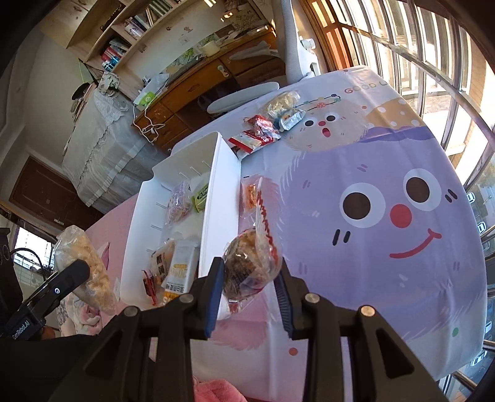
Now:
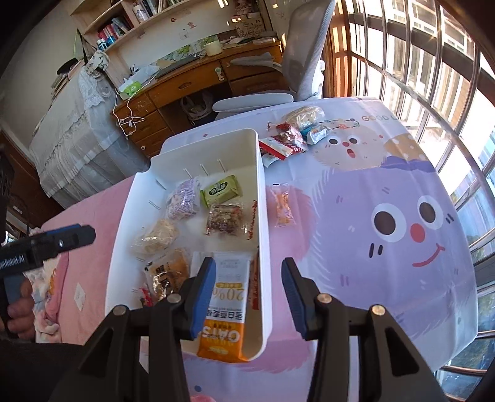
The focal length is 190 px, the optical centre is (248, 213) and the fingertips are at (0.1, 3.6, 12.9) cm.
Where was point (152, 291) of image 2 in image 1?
[153, 274]
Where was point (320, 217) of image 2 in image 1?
[285, 205]
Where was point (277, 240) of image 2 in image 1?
[244, 229]
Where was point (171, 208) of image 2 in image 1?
[170, 209]
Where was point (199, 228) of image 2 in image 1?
[193, 222]
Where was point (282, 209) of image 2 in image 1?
[248, 200]
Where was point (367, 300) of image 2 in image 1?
[326, 292]
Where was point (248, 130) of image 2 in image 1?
[215, 133]
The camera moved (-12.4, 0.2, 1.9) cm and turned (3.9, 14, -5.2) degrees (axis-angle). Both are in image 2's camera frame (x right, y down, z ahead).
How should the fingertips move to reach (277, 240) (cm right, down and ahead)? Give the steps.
In image 1: (244, 229)
Lens distortion: small
With the camera's turn undone = (244, 229) rotated by (-3.9, -14, 5.2) degrees = (194, 240)
Shift in x = 194 − 277 = -83 px
Pixels from centre = 194 − 248 = -54 px
Depth = (focal length × move right − pixels from centre × move ahead) / shift = (190 × (-12.4) − (-54) × 1.9) / (-83) = (-2356 − (-102.6)) / (-83) = -2253.4 / (-83) = 27.1 cm
Right of the camera ≈ 4.3 cm
Down from the camera ≈ 3.9 cm
From the fingertips = (right, down, depth) − fingertips = (4.3, 3.9, 27.1) − (0.1, 3.6, 12.9) = (4.2, 0.3, 14.2) cm
Between the fingers? no
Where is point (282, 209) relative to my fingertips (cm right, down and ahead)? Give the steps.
In image 1: (248, 200)
Lens distortion: small
With the camera's turn undone = (248, 200) rotated by (-3.9, -14, 5.2) degrees = (201, 211)
Shift in x = 201 − 282 = -81 px
Pixels from centre = 201 − 248 = -47 px
Depth = (focal length × move right − pixels from centre × move ahead) / shift = (190 × (-12.4) − (-47) × 1.9) / (-81) = (-2356 − (-89.3)) / (-81) = -2266.7 / (-81) = 28.0 cm
Right of the camera = (x − centre x) × depth / focal length = (282 − 248) × 28.0 / 190 = 5.0 cm
Down from the camera = (y − centre y) × depth / focal length = (209 − 213) × 28.0 / 190 = -0.6 cm
From the fingertips = (right, down, depth) − fingertips = (5.0, -0.6, 28.0) − (0.1, 3.6, 12.9) = (4.9, -4.2, 15.1) cm
Between the fingers? no
